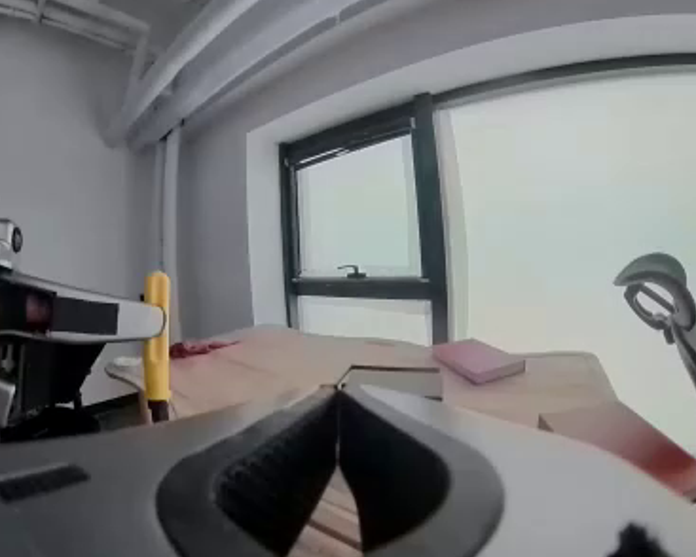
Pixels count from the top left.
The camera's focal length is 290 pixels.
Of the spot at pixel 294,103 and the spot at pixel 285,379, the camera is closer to the spot at pixel 285,379.
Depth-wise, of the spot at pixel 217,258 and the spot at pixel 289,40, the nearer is the spot at pixel 289,40.
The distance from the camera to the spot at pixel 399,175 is 1.35 m.
